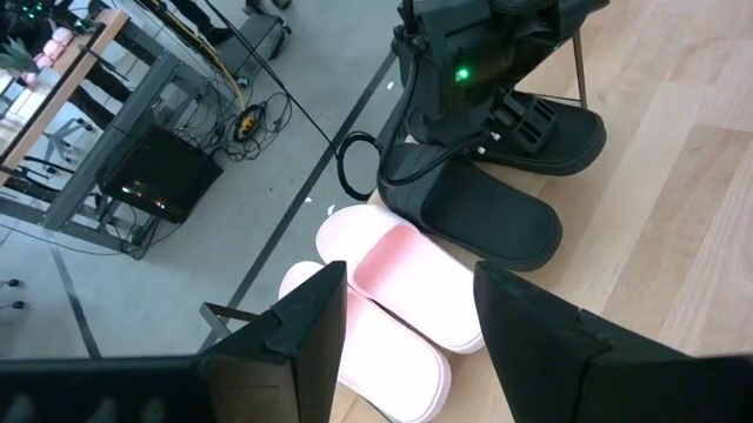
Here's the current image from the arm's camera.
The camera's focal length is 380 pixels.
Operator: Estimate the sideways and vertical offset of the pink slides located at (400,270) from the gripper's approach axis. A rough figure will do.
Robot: 0.01m to the right and 0.14m down
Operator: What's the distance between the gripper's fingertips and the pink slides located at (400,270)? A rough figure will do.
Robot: 0.30m
